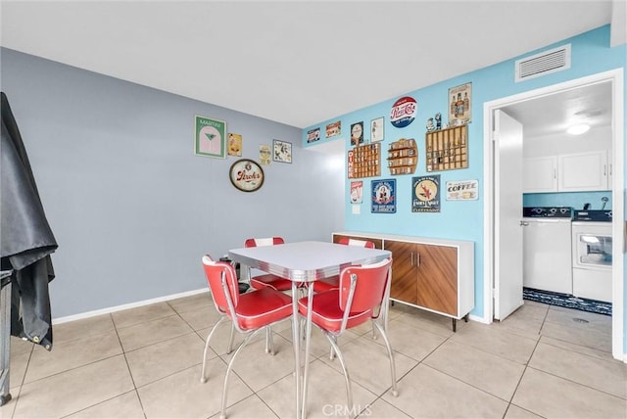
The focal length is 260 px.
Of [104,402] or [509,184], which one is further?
[509,184]

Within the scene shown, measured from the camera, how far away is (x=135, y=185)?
3.04 metres

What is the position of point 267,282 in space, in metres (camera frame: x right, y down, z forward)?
(-0.41, 0.65, 2.31)

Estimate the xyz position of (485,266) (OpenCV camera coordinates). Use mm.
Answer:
(1731, 577, 2609)

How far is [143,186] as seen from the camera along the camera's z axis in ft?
10.1

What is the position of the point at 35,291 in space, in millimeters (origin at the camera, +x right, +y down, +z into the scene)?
(-1628, 479, 1520)

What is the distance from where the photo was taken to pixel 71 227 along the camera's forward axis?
105 inches

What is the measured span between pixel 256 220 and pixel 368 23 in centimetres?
292

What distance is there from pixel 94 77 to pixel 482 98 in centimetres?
408

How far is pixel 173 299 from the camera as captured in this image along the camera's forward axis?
3305 millimetres

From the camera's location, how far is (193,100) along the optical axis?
11.4ft

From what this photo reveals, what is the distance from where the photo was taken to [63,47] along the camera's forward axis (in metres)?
2.36

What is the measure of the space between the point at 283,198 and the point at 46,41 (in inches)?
121

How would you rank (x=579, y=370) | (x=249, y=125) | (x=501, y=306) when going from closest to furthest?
(x=579, y=370), (x=501, y=306), (x=249, y=125)

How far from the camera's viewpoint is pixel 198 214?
3.50 m

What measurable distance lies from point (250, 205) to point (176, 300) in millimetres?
1598

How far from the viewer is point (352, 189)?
153 inches

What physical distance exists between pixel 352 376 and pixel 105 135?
3400 millimetres

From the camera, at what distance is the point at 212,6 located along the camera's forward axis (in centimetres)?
187

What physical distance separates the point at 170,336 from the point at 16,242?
1.46 m

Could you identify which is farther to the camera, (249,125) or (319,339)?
(249,125)

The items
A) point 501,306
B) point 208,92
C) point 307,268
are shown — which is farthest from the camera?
point 208,92

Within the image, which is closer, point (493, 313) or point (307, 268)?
point (307, 268)
